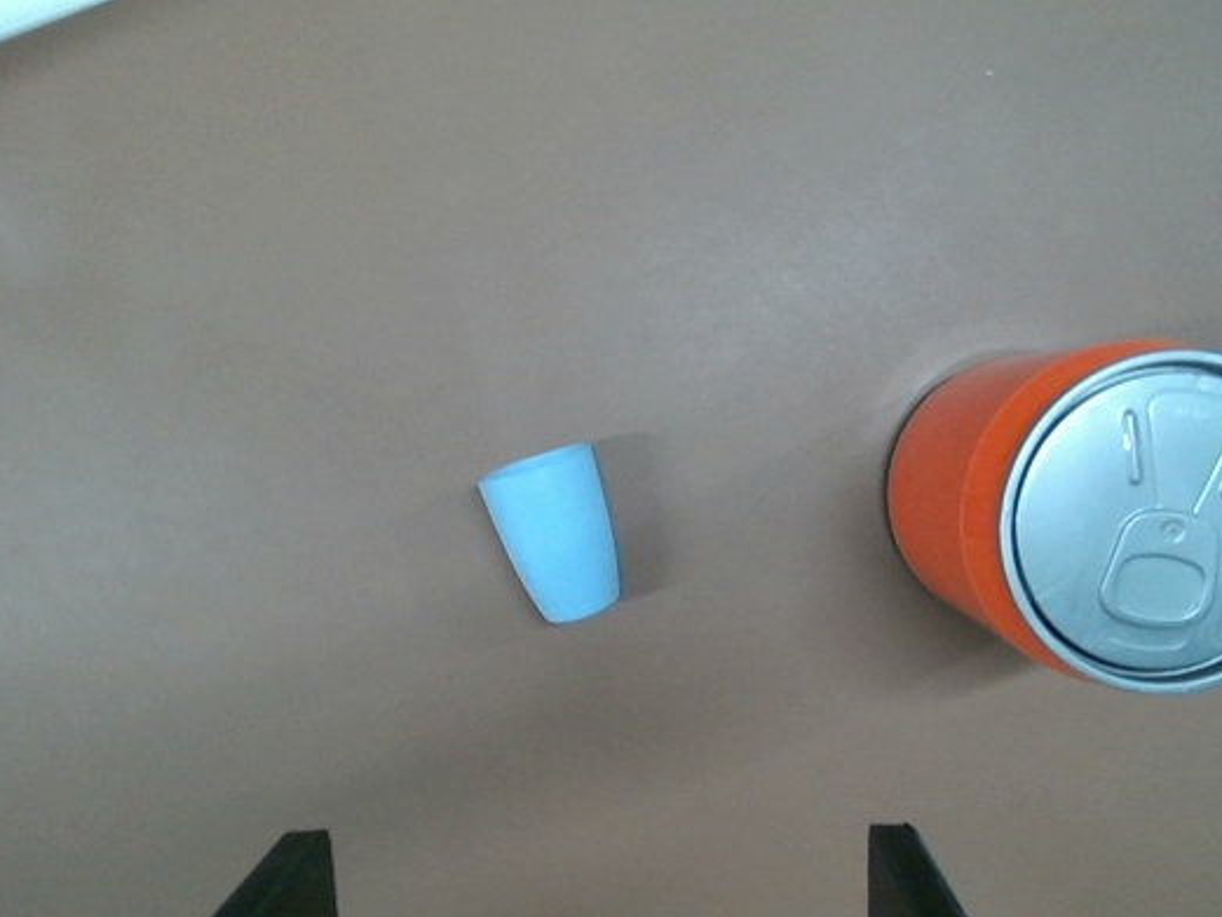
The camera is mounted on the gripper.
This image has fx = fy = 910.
- How long is the light-blue cup at column 545, row 500 please? Report lengths in centimetres. A rough figure will do. Leave out the unit.
= 11
- I'm curious how wide the light-blue cup at column 545, row 500 is. Report lengths in centimetres. A rough figure will do. Leave out the unit.
= 7
- What's the camera depth reading for the can at column 1122, row 505? Report lengths in centimetres. A rough figure will do. Leave out the unit.
= 44
